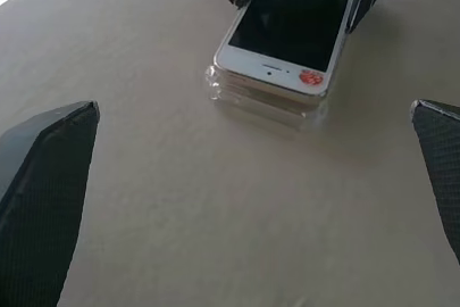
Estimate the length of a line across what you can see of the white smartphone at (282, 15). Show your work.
True span ≈ 5.3 cm
Edge pixels: (247, 5), (345, 33)
Apparent span = √((345 − 247)² + (33 − 5)²) = 102 px
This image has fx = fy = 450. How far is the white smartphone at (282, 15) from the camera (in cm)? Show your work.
Depth = focal length × true span / apparent span = 450 × 5.3 / 102 = 23.4 cm
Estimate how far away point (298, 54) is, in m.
0.22
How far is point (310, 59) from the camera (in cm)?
21.4
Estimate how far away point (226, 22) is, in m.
0.25
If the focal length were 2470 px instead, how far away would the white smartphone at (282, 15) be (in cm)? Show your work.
Depth = focal length × true span / apparent span = 2470 × 5.3 / 102 = 128.3 cm
